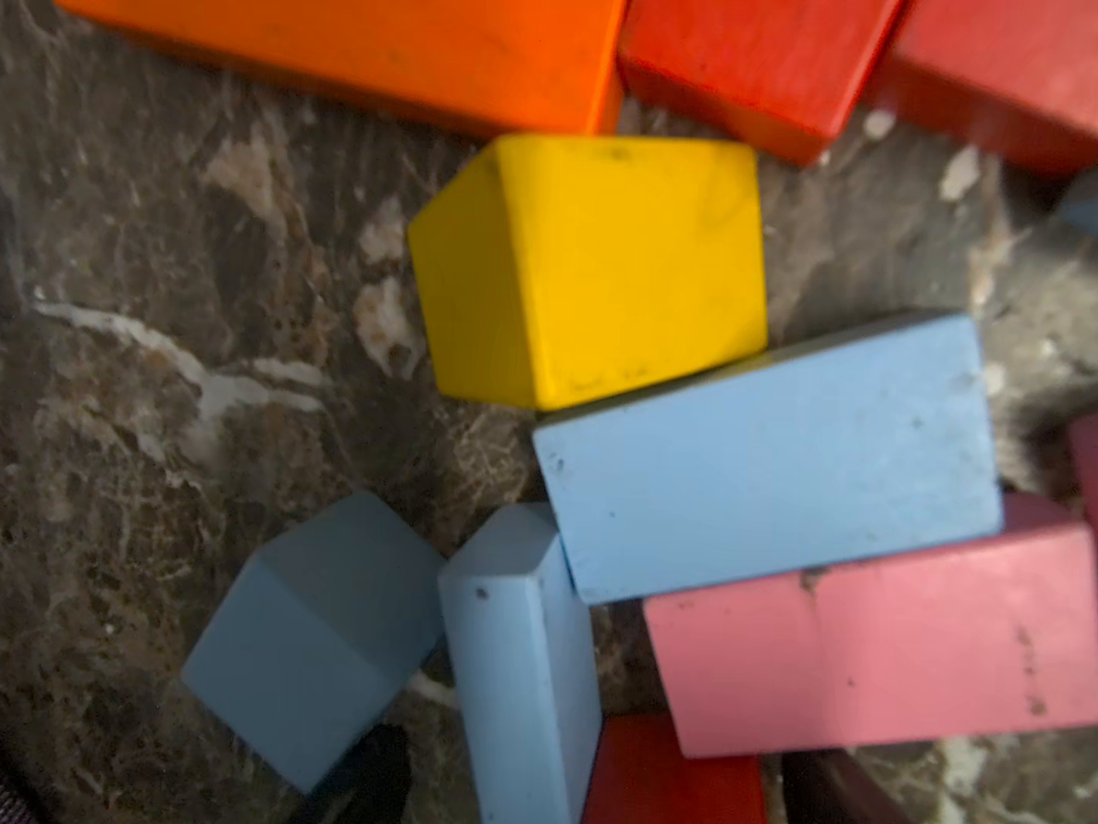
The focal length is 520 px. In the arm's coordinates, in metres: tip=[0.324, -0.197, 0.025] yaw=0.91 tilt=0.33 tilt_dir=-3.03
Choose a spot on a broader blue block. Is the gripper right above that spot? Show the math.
Broader blue block: at (771, 473)
Where the gripper would land: (586, 745)
Offset right in the picture ≈ 0.027 m
Offset up in the picture ≈ 0.053 m
Picture right, in the arm's axes = (cos(yaw), sin(yaw)) = (cos(0.91), sin(0.91)) = (0.614, 0.790)
Picture up, in the arm's axes = (-sin(yaw), cos(yaw)) = (-0.790, 0.614)
Move = offset right · picture right + offset up · picture up = 0.027 · (0.614, 0.790) + 0.053 · (-0.790, 0.614) = (-0.025, 0.054) m
Target = tip + move = (0.324, -0.197) + (-0.025, 0.054) = (0.299, -0.143) m
Length of the move = √((-0.025)² + 0.054²) = 0.060 m
Lined up (within 0.02 m)? 0.060 ≥ 0.02, so no
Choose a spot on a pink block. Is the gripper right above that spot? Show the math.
Pink block: at (879, 651)
Where the gripper would land: (586, 745)
Offset right in the picture ≈ 0.044 m
Offset up in the picture ≈ 0.028 m
Picture right, in the arm's axes = (cos(yaw), sin(yaw)) = (cos(0.91), sin(0.91)) = (0.614, 0.790)
Picture up, in the arm's axes = (-sin(yaw), cos(yaw)) = (-0.790, 0.614)
Move = offset right · picture right + offset up · picture up = 0.044 · (0.614, 0.790) + 0.028 · (-0.790, 0.614) = (0.005, 0.052) m
Target = tip + move = (0.324, -0.197) + (0.005, 0.052) = (0.329, -0.145) m
Length of the move = √(0.005² + 0.052²) = 0.052 m
Lined up (within 0.02 m)? 0.052 ≥ 0.02, so no
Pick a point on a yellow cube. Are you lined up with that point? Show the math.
Yellow cube: at (589, 264)
Where the gripper would land: (586, 745)
Offset right in the picture ≈ 0.005 m
Offset up in the picture ≈ 0.077 m
Picture right, in the arm's axes = (cos(yaw), sin(yaw)) = (cos(0.91), sin(0.91)) = (0.614, 0.790)
Picture up, in the arm's axes = (-sin(yaw), cos(yaw)) = (-0.790, 0.614)
Move = offset right · picture right + offset up · picture up = 0.005 · (0.614, 0.790) + 0.077 · (-0.790, 0.614) = (-0.058, 0.051) m
Target = tip + move = (0.324, -0.197) + (-0.058, 0.051) = (0.266, -0.146) m
Length of the move = √((-0.058)² + 0.051²) = 0.077 m
Lined up (within 0.02 m)? 0.077 ≥ 0.02, so no
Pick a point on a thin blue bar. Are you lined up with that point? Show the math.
Thin blue bar: at (523, 682)
Where the gripper would land: (586, 745)
Offset right in the picture ≈ -0.005 m
Offset up in the picture ≈ 0.026 m
Picture right, in the arm's axes = (cos(yaw), sin(yaw)) = (cos(0.91), sin(0.91)) = (0.614, 0.790)
Picture up, in the arm's axes = (-sin(yaw), cos(yaw)) = (-0.790, 0.614)
Move = offset right · picture right + offset up · picture up = -0.005 · (0.614, 0.790) + 0.026 · (-0.790, 0.614) = (-0.024, 0.012) m
Target = tip + move = (0.324, -0.197) + (-0.024, 0.012) = (0.300, -0.185) m
Length of the move = √((-0.024)² + 0.012²) = 0.027 m
Lined up (within 0.02 m)? 0.027 ≥ 0.02, so no
